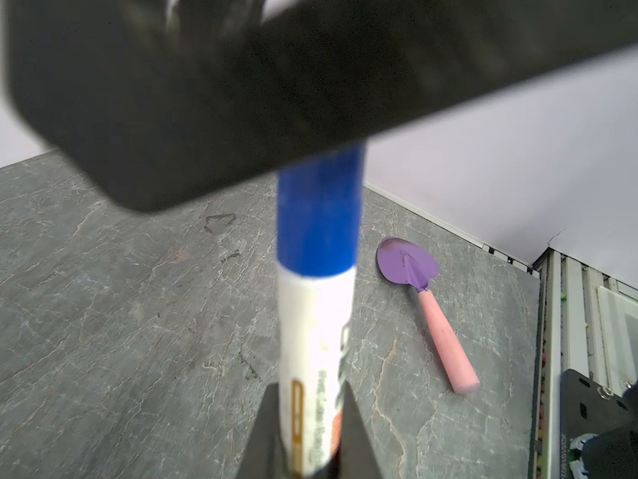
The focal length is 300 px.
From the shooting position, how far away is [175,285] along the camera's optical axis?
0.332 meters

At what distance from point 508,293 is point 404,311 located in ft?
0.531

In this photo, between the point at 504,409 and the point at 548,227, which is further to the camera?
the point at 548,227

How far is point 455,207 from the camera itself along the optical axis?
532 mm

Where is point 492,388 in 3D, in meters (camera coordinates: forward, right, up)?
(0.328, 0.176, -0.143)

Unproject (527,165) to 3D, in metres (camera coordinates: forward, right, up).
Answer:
(0.464, 0.305, 0.103)

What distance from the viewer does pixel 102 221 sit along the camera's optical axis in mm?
372

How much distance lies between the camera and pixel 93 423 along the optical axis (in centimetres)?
23.6

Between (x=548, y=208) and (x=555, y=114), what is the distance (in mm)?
134

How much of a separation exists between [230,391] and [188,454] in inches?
2.05

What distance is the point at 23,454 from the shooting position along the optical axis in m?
0.216

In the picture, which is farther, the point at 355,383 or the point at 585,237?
the point at 585,237

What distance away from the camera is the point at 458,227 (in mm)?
545

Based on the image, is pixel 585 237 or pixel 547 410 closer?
pixel 547 410

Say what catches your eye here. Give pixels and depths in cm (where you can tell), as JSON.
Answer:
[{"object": "blue cap", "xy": [317, 216]}, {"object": "pen", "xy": [315, 337]}, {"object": "trowel", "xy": [408, 263], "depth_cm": 39.4}]

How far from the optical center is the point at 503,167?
1.560 ft

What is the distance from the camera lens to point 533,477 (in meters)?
0.280

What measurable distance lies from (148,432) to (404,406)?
224mm
